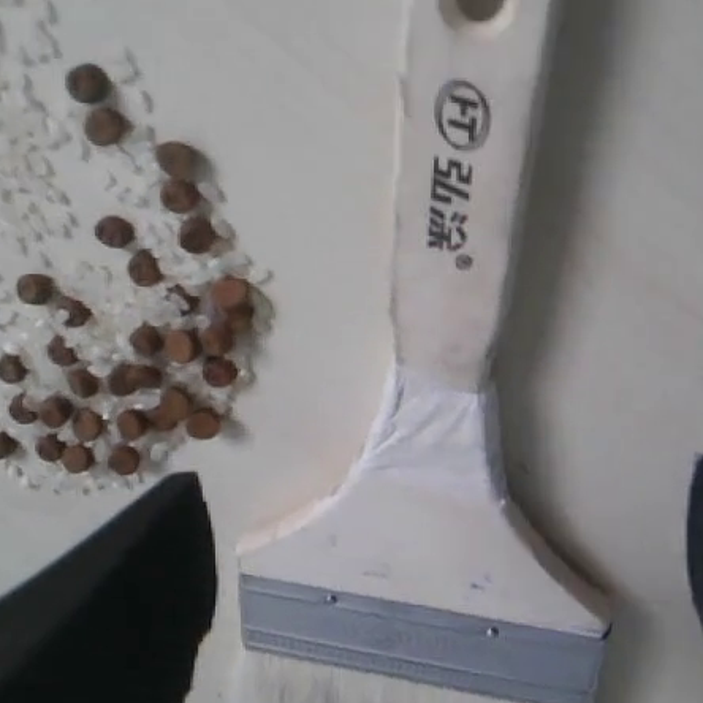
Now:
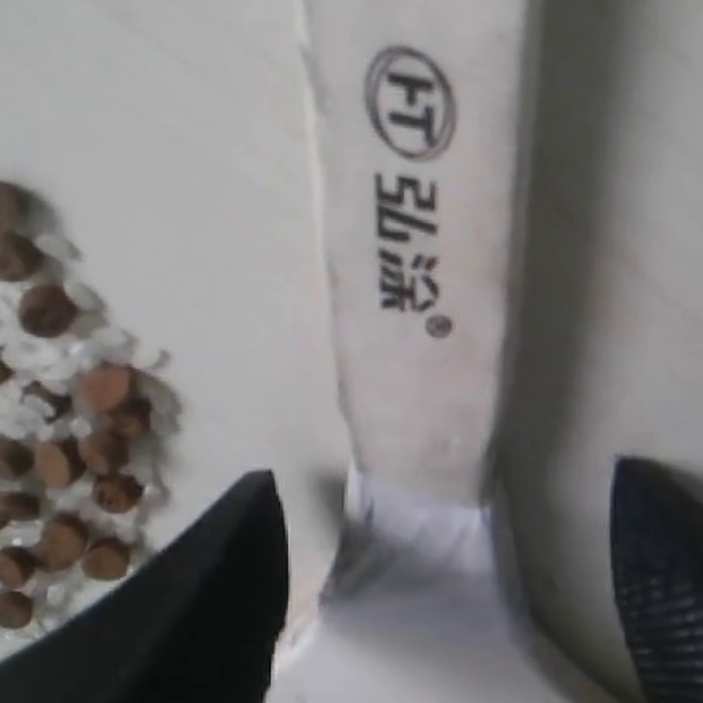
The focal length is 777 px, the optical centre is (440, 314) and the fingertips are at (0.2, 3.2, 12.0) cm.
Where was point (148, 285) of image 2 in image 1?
[267, 223]
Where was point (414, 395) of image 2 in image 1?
[441, 309]
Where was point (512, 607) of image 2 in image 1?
[493, 473]
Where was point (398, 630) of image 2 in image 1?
[410, 486]
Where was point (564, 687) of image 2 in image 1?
[524, 542]
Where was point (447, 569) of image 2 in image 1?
[450, 438]
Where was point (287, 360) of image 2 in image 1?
[355, 284]
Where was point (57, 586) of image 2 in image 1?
[160, 444]
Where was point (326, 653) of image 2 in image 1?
[357, 501]
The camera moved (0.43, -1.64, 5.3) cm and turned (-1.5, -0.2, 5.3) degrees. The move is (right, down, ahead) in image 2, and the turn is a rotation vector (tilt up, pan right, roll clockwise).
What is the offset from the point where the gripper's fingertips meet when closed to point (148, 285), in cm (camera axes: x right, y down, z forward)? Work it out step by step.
Match in image 1: (267, 223)
Lens distortion: small
Corrected for the turn = (267, 223) rotated by (1.5, 0.2, -5.3) degrees = (261, 219)
Parallax in x = 261 - 148 = 113 px
Pixels from centre = 261 - 440 = -179 px
Depth = (focal length * move right - pixels from centre * move ahead) / parallax = (777 * 0.43 - (-179) * 5.3) / 113 = (334.11 - (-948.7)) / 113 = 1282.81 / 113 = 11.4 cm
Right of the camera = (x - centre x) * depth / focal length = (148 - 440) * 11.4 / 777 = -4.3 cm
Down from the camera = (y - centre y) * depth / focal length = (285 - 314) * 11.4 / 777 = -0.4 cm
From the fingertips = (right, down, depth) - fingertips = (-4.3, -0.4, 11.4) - (0.2, 3.2, 12.0) = (-4.5, -3.6, -0.6) cm
Would the fingertips close on that exact spot? no
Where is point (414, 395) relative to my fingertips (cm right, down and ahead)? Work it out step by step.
Match in image 1: (441, 309)
Lens distortion: small
Corrected for the turn = (441, 309) rotated by (1.5, 0.2, -5.3) degrees = (442, 288)
Parallax in y = 288 - 395 = -107 px
Pixels from centre = 288 - 314 = -26 px
Depth = (focal length * move down - pixels from centre * move ahead) / parallax = (777 * (-1.64) - (-26) * 5.3) / (-107) = (-1274.28 - (-137.8)) / (-107) = -1136.48 / (-107) = 10.6 cm
Right of the camera = (x - centre x) * depth / focal length = (414 - 440) * 10.6 / 777 = -0.4 cm
Down from the camera = (y - centre y) * depth / focal length = (395 - 314) * 10.6 / 777 = 1.1 cm
From the fingertips = (right, down, depth) - fingertips = (-0.4, 1.1, 10.6) - (0.2, 3.2, 12.0) = (-0.6, -2.1, -1.4) cm
Would the fingertips close on that exact spot? no
